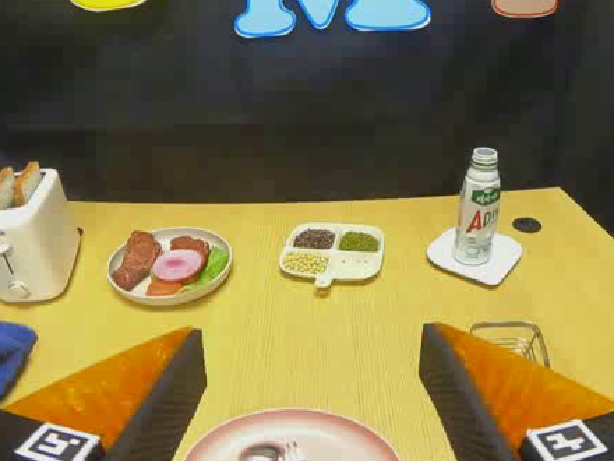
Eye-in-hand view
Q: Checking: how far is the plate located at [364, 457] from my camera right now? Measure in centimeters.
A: Around 38.2 centimeters.
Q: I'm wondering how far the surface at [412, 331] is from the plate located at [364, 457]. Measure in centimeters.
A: Roughly 22.6 centimeters.
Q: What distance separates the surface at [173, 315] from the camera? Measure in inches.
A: That's 23.2 inches.
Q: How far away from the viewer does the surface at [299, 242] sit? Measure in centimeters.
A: Estimated at 74.5 centimeters.
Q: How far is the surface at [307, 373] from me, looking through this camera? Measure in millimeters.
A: The depth is 506 millimeters.
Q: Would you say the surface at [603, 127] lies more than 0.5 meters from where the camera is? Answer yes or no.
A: Yes.
